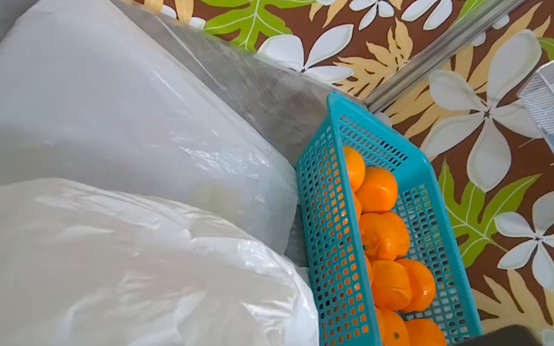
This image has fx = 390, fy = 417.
As for the spot at (382, 65) and the spot at (336, 159), the farther away is the spot at (382, 65).
The distance from the camera to the spot at (417, 326) is 486 millimeters.
The distance separating the spot at (382, 65) and the spot at (543, 163) is roughly 343 millimeters.
